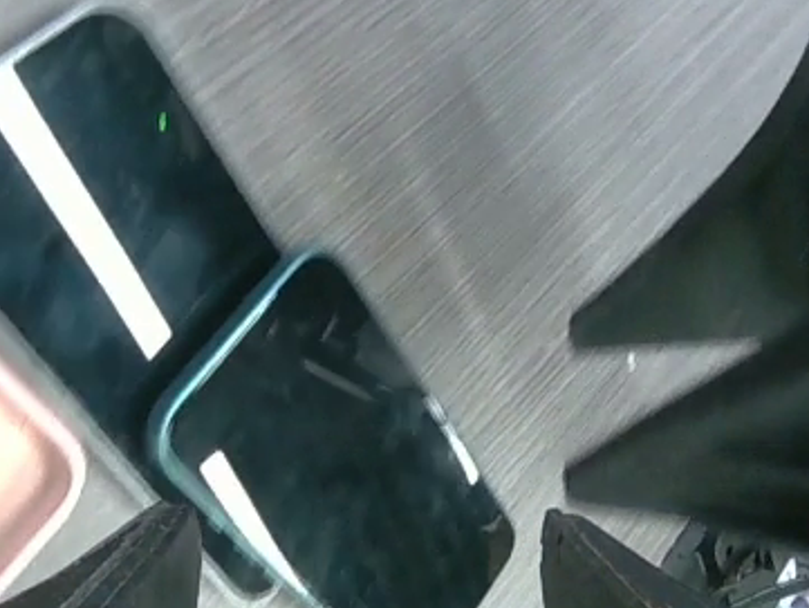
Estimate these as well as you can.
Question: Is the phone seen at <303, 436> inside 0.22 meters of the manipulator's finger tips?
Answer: Yes

